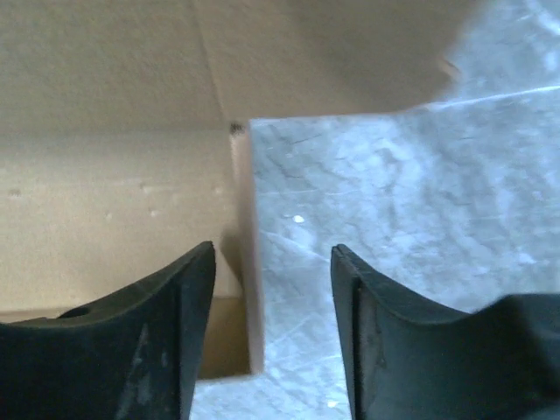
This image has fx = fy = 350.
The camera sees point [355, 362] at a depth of 0.101 metres.
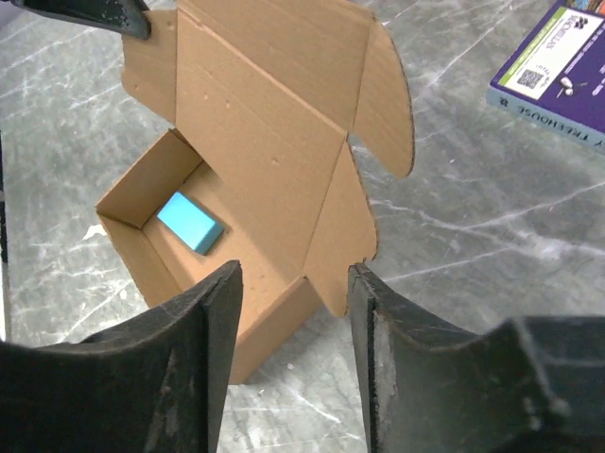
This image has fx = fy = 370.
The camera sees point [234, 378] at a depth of 0.247 metres.
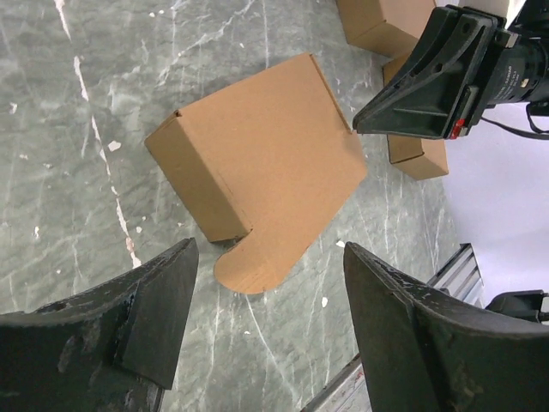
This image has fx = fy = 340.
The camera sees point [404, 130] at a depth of 0.313 metres.
